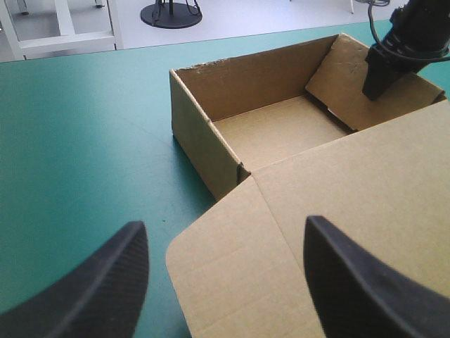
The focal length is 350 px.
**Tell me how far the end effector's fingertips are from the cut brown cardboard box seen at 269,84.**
0.420 metres in a straight line.

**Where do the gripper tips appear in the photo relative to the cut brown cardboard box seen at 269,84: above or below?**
The gripper tips appear below the cut brown cardboard box seen at 269,84 in the photo.

